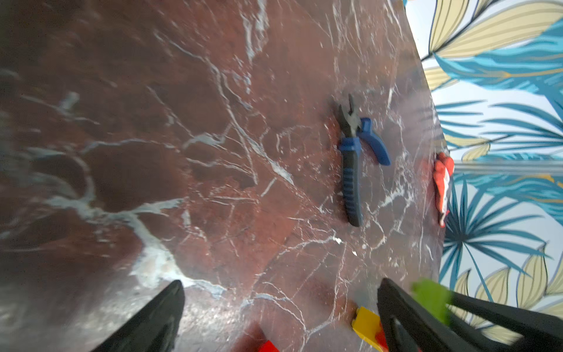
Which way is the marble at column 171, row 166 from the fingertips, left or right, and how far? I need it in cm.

left: 6.9 centimeters

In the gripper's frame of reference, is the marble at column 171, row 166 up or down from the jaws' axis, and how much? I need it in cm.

up: 3.7 centimeters

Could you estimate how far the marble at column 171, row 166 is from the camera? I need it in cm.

about 12.3 centimeters

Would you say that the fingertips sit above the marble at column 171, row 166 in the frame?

no

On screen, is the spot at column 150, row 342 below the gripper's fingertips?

yes

